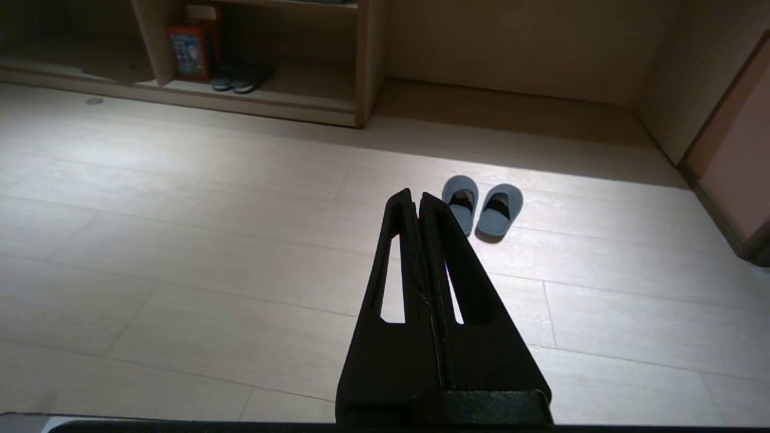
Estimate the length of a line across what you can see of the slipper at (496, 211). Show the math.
Actual size ≈ 9.6 cm
Edges: (483, 205), (513, 219)
Apparent size = √((513 - 483)² + (219 - 205)²) = 33 px
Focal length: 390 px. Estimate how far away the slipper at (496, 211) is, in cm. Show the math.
Depth = focal length × actual size / apparent size = 390 × 9.6 / 33 = 113.5 cm
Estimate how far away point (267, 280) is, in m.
0.94
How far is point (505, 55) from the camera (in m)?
1.75
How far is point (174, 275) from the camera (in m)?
0.93
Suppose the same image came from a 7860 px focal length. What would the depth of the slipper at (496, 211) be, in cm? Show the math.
Depth = focal length × actual size / apparent size = 7860 × 9.6 / 33 = 2286.5 cm
